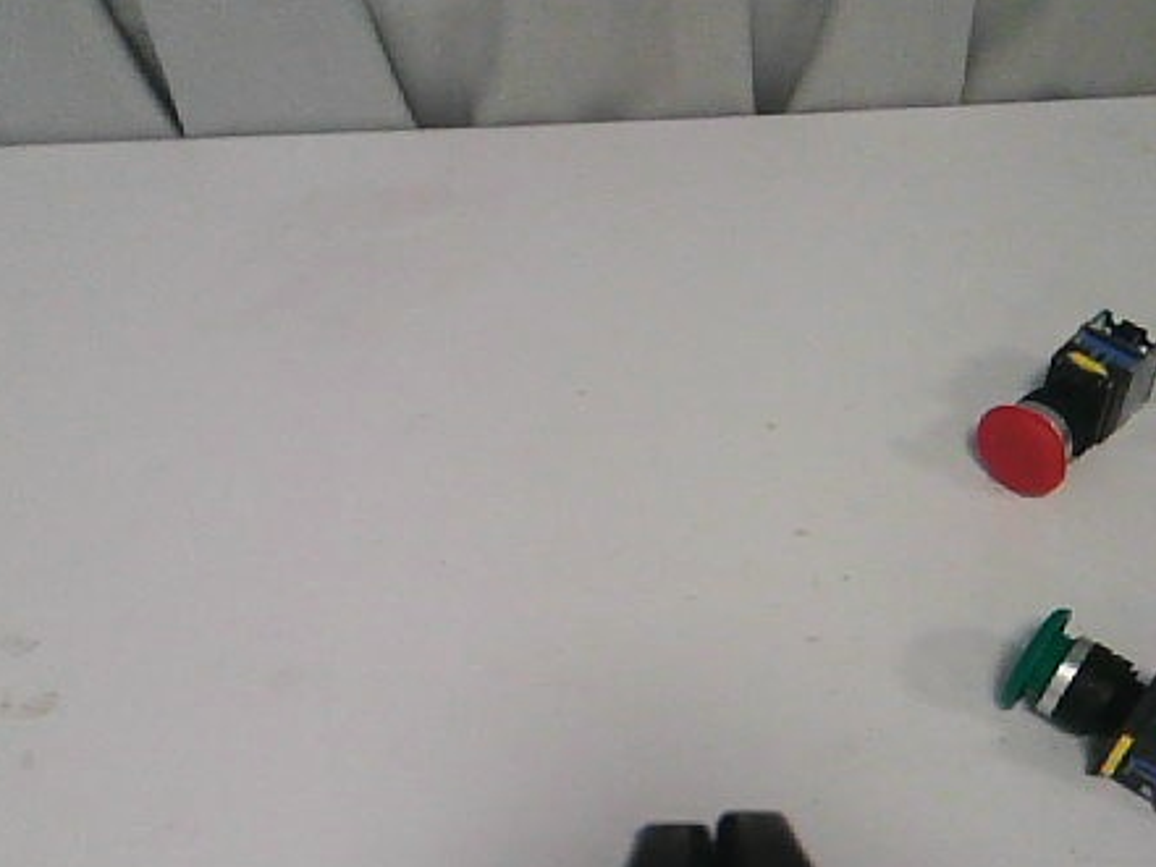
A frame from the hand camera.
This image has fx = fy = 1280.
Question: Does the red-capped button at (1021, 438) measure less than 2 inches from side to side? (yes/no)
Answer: yes

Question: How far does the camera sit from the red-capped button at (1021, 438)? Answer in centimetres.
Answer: 48.1 centimetres

